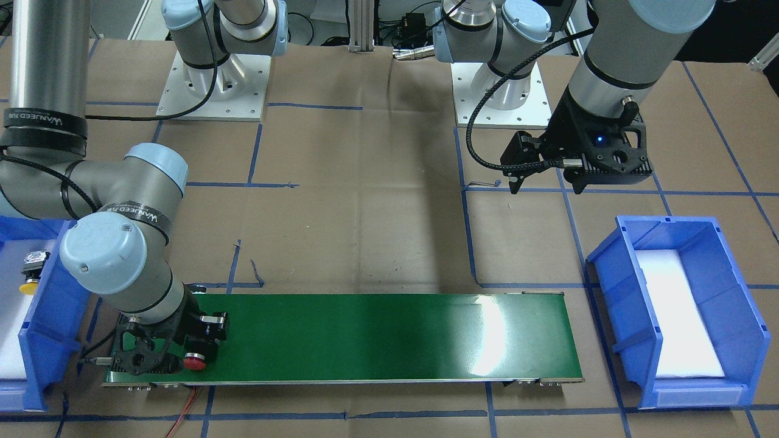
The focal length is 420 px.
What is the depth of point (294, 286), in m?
0.848
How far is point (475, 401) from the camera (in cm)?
75.5
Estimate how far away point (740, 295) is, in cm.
74.9
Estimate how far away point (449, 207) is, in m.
0.956
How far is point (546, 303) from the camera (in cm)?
78.0
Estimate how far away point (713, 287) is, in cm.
79.9
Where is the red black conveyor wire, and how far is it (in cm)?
(193, 390), 73.3 cm
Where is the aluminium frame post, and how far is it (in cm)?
(362, 12), 109.0 cm
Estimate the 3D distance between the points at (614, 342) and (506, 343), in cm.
24.3
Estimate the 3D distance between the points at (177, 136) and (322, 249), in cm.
47.6
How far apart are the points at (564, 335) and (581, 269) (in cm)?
20.0
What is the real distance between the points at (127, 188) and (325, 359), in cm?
40.1
